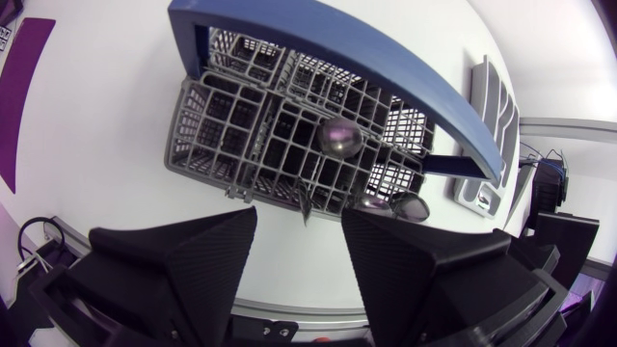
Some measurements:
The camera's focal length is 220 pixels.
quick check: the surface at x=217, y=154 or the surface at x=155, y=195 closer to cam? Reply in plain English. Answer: The closer one is the surface at x=217, y=154.
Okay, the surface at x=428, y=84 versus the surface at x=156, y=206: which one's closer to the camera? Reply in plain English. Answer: The surface at x=428, y=84.
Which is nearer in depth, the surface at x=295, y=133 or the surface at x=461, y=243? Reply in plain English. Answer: The surface at x=461, y=243 is the nearer one.
